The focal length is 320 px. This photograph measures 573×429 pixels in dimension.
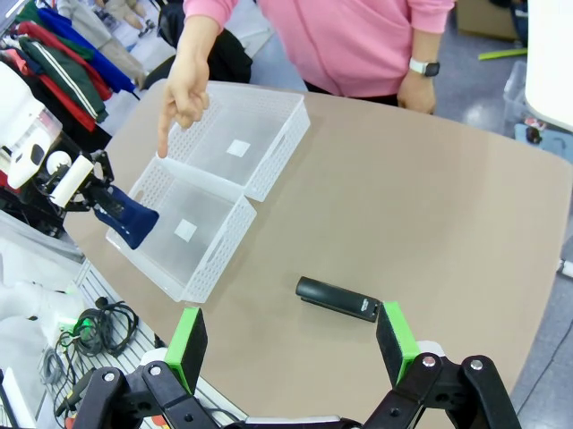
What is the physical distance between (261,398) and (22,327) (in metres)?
1.65

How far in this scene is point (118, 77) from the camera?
1741mm

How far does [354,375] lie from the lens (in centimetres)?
41.2

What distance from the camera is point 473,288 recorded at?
39.6 centimetres

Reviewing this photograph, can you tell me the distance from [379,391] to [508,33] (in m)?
2.21

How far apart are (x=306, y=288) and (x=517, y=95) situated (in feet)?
5.57

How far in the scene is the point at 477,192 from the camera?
0.45 metres

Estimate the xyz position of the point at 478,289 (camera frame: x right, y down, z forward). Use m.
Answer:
(0.267, 0.096, 0.392)

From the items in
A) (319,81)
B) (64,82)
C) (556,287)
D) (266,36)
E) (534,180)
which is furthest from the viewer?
(266,36)

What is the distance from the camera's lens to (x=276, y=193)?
59.4 cm

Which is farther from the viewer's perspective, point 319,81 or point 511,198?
point 319,81

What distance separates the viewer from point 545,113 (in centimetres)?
44.0

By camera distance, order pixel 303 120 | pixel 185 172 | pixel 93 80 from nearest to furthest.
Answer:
pixel 303 120
pixel 185 172
pixel 93 80

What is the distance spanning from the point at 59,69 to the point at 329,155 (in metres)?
1.63

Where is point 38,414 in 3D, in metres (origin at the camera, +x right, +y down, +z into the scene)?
(-0.933, 0.730, 0.794)

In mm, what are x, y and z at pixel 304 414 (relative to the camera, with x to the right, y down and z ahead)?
(26, 281, 414)

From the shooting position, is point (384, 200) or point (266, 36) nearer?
point (384, 200)

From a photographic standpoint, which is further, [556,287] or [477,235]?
[556,287]

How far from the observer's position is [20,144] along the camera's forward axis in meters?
0.34

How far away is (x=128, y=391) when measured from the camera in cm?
8.6

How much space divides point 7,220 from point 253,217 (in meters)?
2.05

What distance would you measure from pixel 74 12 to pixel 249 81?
156.4cm

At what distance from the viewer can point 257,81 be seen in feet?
7.40
